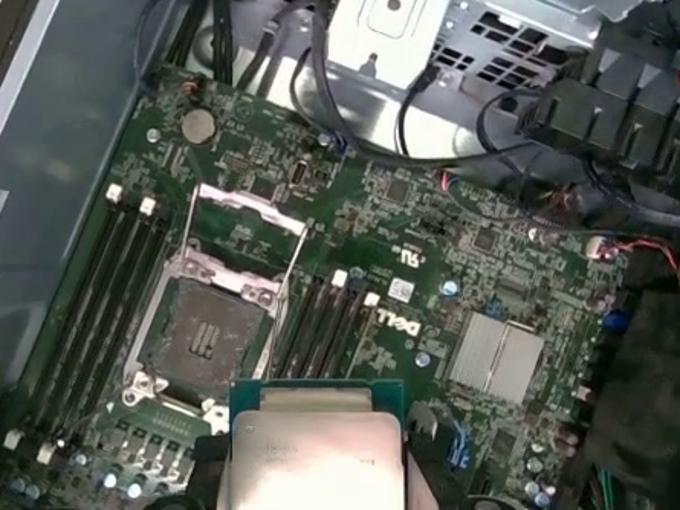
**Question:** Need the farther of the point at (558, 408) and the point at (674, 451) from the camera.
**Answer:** point at (558, 408)

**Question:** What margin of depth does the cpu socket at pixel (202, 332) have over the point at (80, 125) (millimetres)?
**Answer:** 69

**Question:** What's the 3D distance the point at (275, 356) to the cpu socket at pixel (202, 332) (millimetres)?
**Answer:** 44

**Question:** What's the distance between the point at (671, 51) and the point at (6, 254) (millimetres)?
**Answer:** 319

